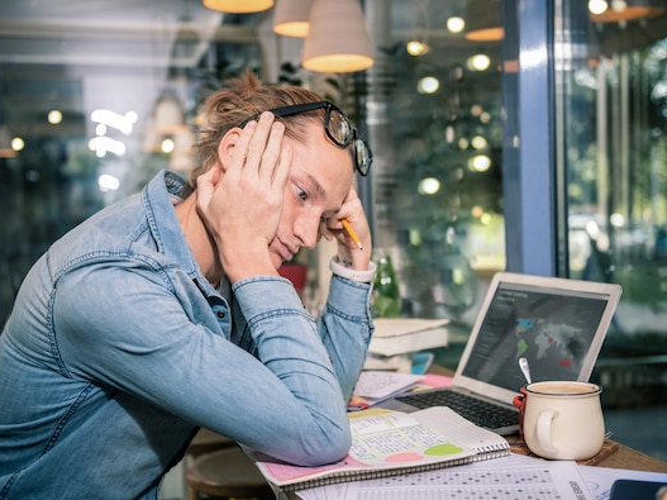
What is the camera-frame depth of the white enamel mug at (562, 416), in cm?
126.8
